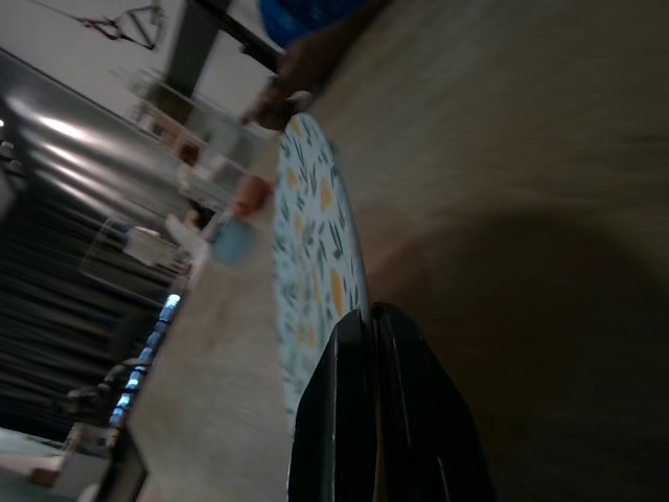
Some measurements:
**Question:** Find the depth of the spot at pixel (615, 261). (Unit: centimeters) Tell me briefly.
**Answer:** The distance between the lens and the spot at pixel (615, 261) is 13.7 cm.

**Question:** Find the depth of the spot at pixel (447, 254). (Unit: centimeters) Tell me briefly.
**Answer:** The distance between the lens and the spot at pixel (447, 254) is 21.8 cm.

**Question:** Find the depth of the spot at pixel (278, 447). (Unit: centimeters) Tell me briefly.
**Answer:** The distance between the lens and the spot at pixel (278, 447) is 27.3 cm.

